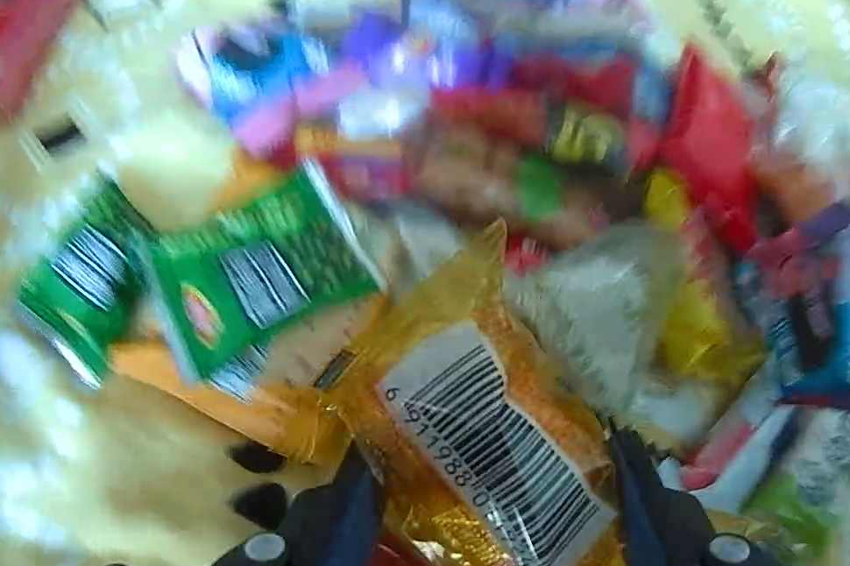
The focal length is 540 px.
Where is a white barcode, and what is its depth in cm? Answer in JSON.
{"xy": [446, 393], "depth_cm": 10.8}
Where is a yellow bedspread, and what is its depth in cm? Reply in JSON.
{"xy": [47, 480], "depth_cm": 11.1}
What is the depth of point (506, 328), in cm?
11.9
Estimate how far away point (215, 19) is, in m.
0.198
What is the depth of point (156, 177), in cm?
16.1
